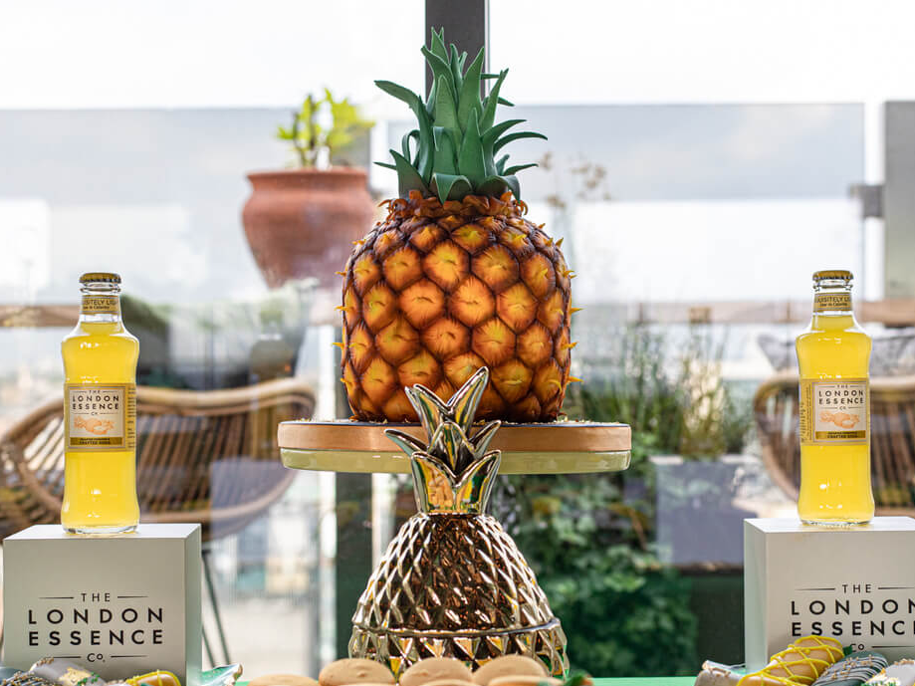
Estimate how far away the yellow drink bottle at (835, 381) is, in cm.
102.0
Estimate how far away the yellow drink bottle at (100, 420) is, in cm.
99.4
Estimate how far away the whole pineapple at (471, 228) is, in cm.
107.9
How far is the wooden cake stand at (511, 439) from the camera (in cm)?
94.0
